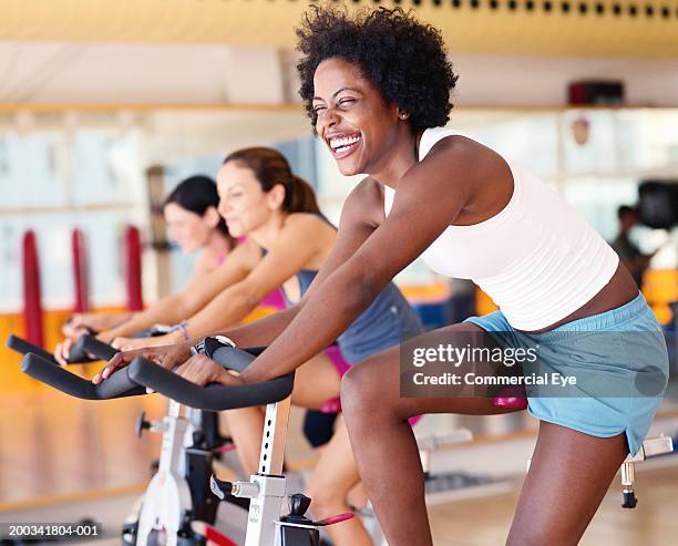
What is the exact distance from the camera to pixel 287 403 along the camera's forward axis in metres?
1.84

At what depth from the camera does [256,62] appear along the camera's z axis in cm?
523

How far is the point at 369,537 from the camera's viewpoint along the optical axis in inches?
114

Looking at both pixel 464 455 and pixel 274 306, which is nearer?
pixel 274 306

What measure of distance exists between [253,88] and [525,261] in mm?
3476

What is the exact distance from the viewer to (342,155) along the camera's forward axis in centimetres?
199

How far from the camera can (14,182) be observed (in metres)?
4.86

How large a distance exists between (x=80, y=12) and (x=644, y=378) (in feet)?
10.1

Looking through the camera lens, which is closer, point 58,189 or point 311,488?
point 311,488

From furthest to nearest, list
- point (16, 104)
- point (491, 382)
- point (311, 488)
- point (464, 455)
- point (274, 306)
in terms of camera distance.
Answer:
point (464, 455) → point (16, 104) → point (274, 306) → point (311, 488) → point (491, 382)

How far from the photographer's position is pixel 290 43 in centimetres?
496

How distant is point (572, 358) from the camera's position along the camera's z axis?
2.01 meters

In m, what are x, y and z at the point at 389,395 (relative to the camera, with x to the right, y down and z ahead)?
(0.09, 0.23, 1.96)

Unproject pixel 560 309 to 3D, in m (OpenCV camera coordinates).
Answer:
(0.42, 0.07, 2.01)

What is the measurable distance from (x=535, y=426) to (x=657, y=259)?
1291 mm

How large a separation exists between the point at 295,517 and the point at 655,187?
15.8ft

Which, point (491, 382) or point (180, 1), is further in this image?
point (180, 1)

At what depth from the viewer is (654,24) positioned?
5605 mm

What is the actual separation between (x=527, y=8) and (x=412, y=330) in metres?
2.67

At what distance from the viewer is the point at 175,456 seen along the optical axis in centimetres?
298

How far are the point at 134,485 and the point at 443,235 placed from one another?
10.4 ft

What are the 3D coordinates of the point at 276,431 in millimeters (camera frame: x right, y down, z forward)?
(-108, 274, 1841)

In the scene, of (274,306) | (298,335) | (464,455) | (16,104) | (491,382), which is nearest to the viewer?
(298,335)
